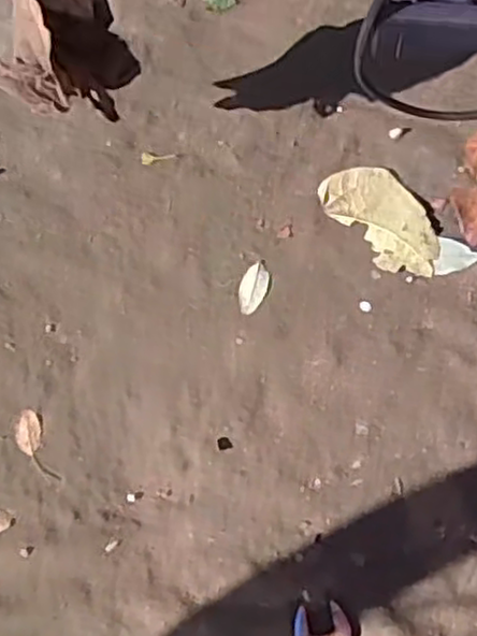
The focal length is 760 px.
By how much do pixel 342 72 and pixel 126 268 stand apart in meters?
0.25

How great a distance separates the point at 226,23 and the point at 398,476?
16.36 inches

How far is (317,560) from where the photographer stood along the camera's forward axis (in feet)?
1.73

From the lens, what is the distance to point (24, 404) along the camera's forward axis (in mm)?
562

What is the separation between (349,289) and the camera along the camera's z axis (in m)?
0.59

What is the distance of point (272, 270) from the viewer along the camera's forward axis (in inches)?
23.32

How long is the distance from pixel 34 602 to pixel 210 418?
6.45 inches

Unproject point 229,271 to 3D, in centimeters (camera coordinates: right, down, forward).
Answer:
(-0.7, -3.7, 59.3)

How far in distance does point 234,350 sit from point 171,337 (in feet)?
0.16

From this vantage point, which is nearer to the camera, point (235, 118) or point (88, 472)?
point (88, 472)

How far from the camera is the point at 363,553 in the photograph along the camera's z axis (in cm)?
52.8

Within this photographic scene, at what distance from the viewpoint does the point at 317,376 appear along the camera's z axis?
1.861 ft

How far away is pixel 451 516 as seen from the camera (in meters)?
0.54

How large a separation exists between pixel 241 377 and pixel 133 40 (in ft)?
1.05

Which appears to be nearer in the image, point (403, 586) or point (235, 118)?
point (403, 586)

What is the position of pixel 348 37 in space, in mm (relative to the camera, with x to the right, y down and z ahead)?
(97, -247, 652)

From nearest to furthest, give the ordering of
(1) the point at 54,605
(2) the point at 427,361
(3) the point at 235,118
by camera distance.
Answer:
(1) the point at 54,605 < (2) the point at 427,361 < (3) the point at 235,118

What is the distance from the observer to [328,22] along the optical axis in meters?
0.66

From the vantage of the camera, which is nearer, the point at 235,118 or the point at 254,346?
the point at 254,346

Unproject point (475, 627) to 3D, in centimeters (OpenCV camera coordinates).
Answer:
(15.5, 20.2, 51.6)

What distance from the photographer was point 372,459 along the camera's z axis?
553 millimetres

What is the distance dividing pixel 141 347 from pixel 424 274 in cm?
22.5

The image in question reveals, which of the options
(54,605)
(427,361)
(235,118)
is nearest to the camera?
(54,605)
